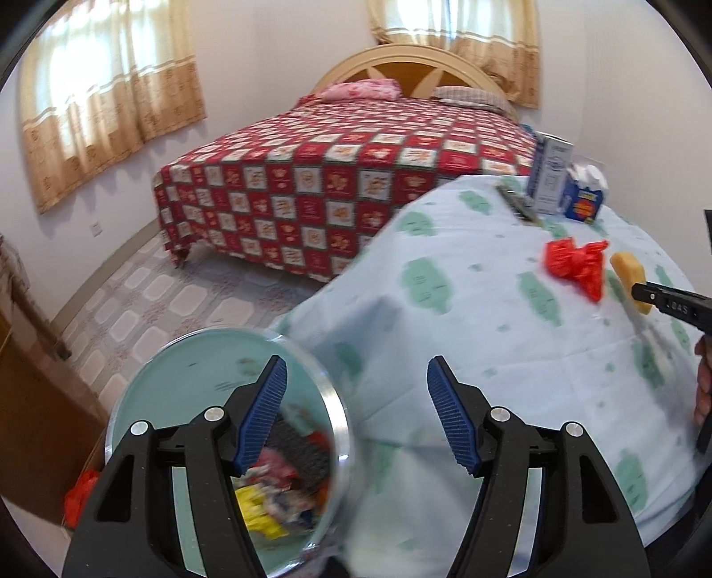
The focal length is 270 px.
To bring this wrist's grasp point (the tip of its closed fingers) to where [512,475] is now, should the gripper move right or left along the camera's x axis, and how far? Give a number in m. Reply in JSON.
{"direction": "right", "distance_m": 0.038}

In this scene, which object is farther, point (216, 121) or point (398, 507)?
point (216, 121)

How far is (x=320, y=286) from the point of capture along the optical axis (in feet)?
3.762

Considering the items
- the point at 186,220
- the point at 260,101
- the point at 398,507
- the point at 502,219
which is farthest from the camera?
the point at 260,101

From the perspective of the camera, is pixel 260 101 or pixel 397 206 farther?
pixel 260 101

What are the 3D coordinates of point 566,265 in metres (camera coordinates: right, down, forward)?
(0.230, -0.030, 0.235)

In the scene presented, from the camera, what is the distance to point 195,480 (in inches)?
1.75

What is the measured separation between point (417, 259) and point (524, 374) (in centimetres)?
15.0

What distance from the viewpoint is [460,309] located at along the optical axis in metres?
0.217

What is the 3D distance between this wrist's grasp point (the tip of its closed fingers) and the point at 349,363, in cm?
19.0

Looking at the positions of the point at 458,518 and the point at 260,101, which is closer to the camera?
the point at 458,518

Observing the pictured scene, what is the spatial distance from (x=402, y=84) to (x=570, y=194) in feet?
7.577

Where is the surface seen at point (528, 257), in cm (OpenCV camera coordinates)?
(20.2, -4.1, 27.5)

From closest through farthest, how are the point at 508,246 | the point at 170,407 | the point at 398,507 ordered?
the point at 398,507, the point at 170,407, the point at 508,246

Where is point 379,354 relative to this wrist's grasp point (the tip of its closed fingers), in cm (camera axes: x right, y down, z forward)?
(2.2, 2.2, 11.6)

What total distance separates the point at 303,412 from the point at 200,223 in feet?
3.437

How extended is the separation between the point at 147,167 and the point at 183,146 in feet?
1.239

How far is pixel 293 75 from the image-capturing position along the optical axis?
6.923 ft

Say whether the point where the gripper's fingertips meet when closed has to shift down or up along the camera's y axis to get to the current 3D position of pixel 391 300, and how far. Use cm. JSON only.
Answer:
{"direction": "up", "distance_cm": 2.8}

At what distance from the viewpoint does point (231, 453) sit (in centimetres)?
5.9

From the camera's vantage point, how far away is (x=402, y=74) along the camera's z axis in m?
1.830

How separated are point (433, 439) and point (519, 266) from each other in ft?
0.676

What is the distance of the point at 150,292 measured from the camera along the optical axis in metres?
1.195

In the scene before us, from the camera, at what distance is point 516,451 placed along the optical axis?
55 mm

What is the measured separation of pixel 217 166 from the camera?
2.542ft

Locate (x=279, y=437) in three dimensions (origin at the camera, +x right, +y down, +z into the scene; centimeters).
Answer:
(-8.2, 15.4, 25.5)

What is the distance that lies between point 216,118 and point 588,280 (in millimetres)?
2696
